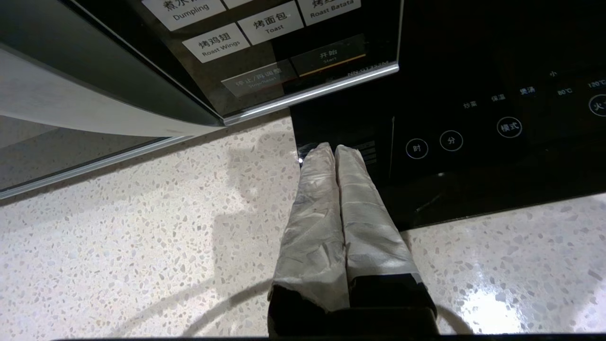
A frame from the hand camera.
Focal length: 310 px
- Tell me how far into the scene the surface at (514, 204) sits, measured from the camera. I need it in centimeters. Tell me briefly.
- About 16.3 centimeters from the camera.
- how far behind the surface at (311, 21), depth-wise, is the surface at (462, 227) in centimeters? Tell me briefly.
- Something like 4.9 centimeters.
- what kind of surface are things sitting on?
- A pale speckled countertop, in what looks like a kitchen.
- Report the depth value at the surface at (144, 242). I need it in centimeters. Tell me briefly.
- 21.8 centimeters.
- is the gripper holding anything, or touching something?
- No object visible in its closed fingers; contact unclear
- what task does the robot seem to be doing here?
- Probably operating a kitchen appliance
